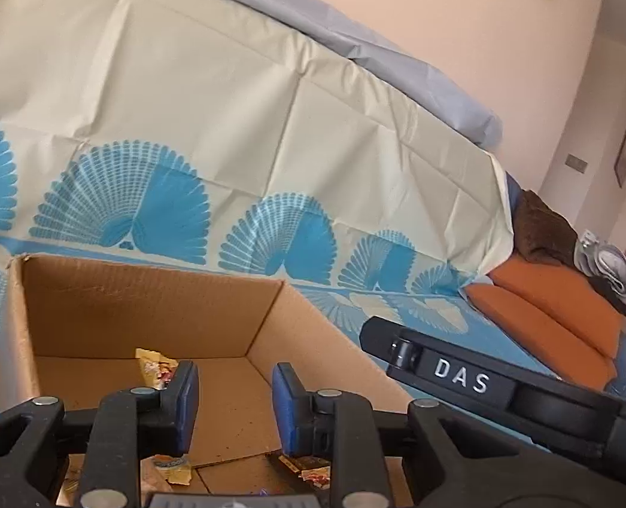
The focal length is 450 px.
How far from pixel 523,265 is the dark brown cracker packet seen at 305,469?
(A) 119.6 cm
(B) 65.9 cm
(C) 36.3 cm
(A)
How far from the yellowish packet seen at 155,364 is pixel 18,258?
(A) 14.0 cm
(B) 6.5 cm
(C) 30.0 cm
(A)
How far from the orange cushion seen at 544,326 is the open brown cardboard box seen at 143,308?
(A) 40.3 cm
(B) 117.1 cm
(C) 68.7 cm
(B)
How far from pixel 16,329 is pixel 474,37?
(A) 138.3 cm
(B) 97.8 cm
(C) 69.2 cm
(A)
How far from pixel 30,477 is pixel 616,304?
(A) 262.7 cm
(B) 155.0 cm
(C) 445.1 cm
(B)
Pixel 16,329 — depth?
(A) 21.6 cm
(B) 38.6 cm
(C) 12.1 cm
(D) 68.9 cm
(A)
